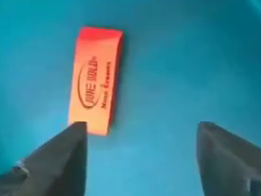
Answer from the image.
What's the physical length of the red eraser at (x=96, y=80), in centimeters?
About 5.0cm, I think.

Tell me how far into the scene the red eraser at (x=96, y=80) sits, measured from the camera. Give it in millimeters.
That's 164mm.

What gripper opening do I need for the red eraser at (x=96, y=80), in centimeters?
Looks like 2.1cm.

